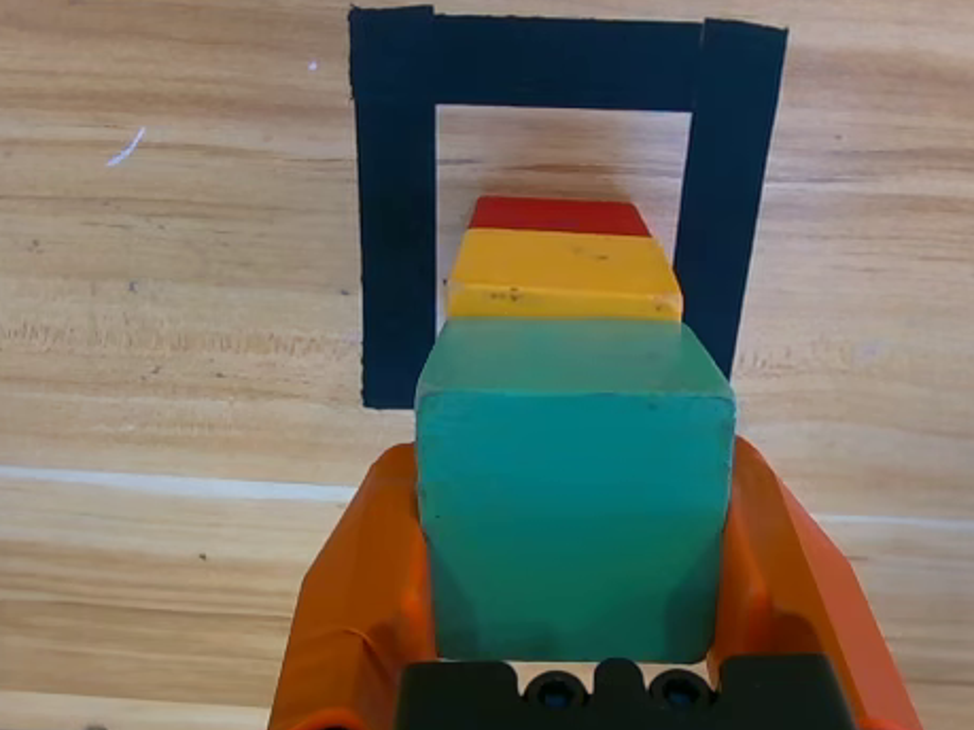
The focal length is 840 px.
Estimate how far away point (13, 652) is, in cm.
28.6
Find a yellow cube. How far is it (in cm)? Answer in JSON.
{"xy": [565, 272], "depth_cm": 14.9}
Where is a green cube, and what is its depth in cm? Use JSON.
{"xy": [574, 510], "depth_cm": 11.4}
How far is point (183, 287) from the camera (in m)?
0.23
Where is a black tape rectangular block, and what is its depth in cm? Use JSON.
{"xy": [395, 223], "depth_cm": 21.7}
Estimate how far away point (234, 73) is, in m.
0.20
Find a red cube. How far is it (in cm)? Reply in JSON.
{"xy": [559, 217], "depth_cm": 18.9}
